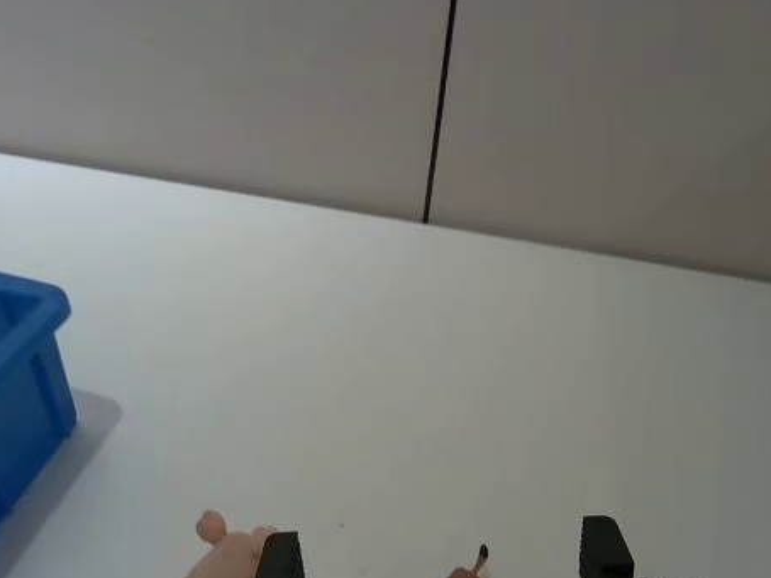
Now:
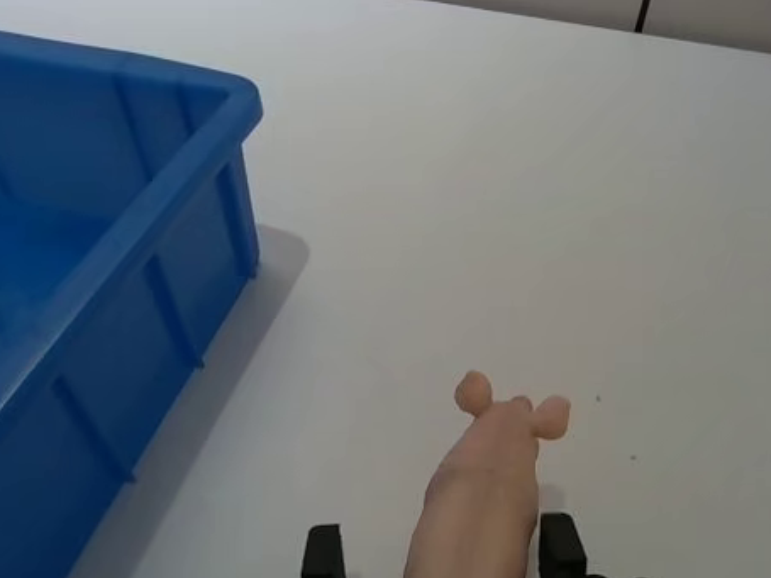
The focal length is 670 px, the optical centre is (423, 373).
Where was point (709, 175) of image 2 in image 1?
[462, 339]
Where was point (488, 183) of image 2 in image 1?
[282, 350]
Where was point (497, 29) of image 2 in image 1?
[310, 218]
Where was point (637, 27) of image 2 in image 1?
[424, 218]
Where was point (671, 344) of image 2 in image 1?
[410, 479]
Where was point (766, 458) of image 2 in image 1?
[468, 566]
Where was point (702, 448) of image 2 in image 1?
[419, 561]
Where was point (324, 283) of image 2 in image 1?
[131, 439]
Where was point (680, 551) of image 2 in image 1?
out of view
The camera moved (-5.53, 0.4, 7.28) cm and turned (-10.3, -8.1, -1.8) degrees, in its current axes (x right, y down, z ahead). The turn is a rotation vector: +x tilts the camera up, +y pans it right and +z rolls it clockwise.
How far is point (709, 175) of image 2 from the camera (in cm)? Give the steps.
Match in image 1: (462, 339)
Lens distortion: small
With the camera's turn undone = (462, 339) rotated by (10.3, 8.1, 1.8) degrees = (564, 217)
Parallax in x = 564 - 709 = -145 px
Pixels from centre = 564 - 423 = 141 px
Depth = (focal length * move right - pixels from centre * move ahead) / parallax = (670 * (-5.53) - 141 * 7.28) / (-145) = (-3705.1 - 1026.48) / (-145) = -4731.58 / (-145) = 32.6 cm
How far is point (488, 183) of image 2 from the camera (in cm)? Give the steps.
Match in image 1: (282, 350)
Lens distortion: small
With the camera's turn undone = (282, 350) rotated by (10.3, 8.1, 1.8) degrees = (380, 226)
Parallax in x = 380 - 488 = -108 px
Pixels from centre = 380 - 423 = -43 px
Depth = (focal length * move right - pixels from centre * move ahead) / parallax = (670 * (-5.53) - (-43) * 7.28) / (-108) = (-3705.1 - (-313.04)) / (-108) = -3392.06 / (-108) = 31.4 cm
